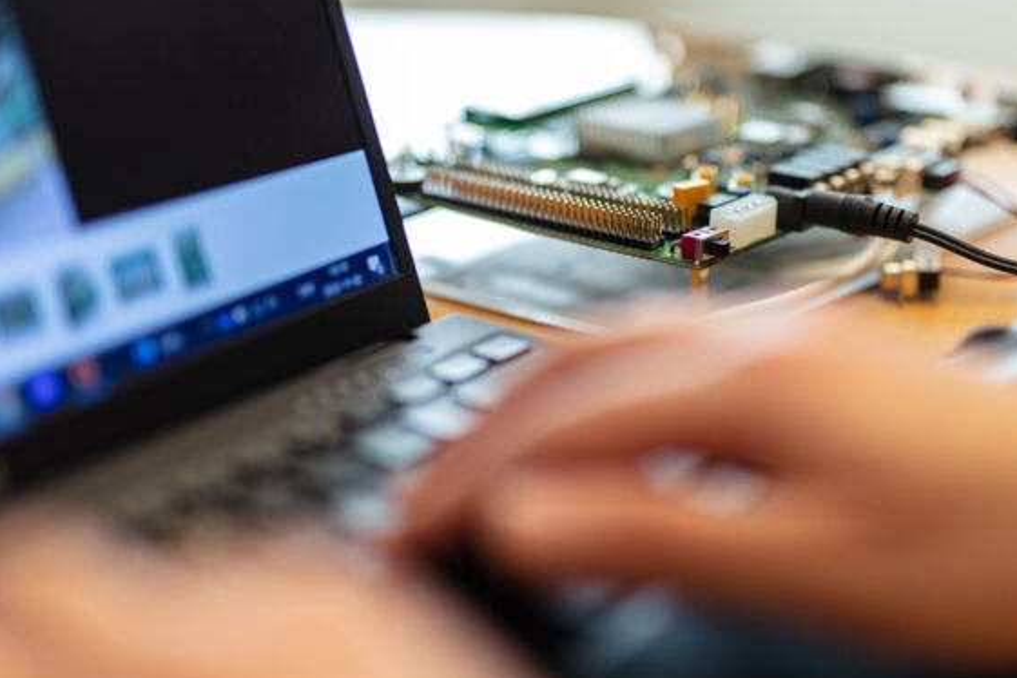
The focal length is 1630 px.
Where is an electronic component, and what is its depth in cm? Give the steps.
Pixel: (557, 203)
Endpoints: (426, 178), (684, 225)
Span in the image = sqrt((684 - 426)^2 + (225 - 178)^2) = 262 px
Real span ≈ 5.4 cm
Distance = focal length * real span / span in the image = 1630 * 5.4 / 262 = 33.6 cm
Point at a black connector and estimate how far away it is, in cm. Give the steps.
Pixel: (843, 214)
Endpoints: (767, 193), (918, 223)
Span in the image = sqrt((918 - 767)^2 + (223 - 193)^2) = 154 px
Real span ≈ 3.2 cm
Distance = focal length * real span / span in the image = 1630 * 3.2 / 154 = 33.9 cm
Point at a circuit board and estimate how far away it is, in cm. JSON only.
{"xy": [713, 158], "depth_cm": 37.7}
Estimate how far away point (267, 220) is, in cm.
27.8
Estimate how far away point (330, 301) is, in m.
0.283
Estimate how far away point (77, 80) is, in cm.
25.8
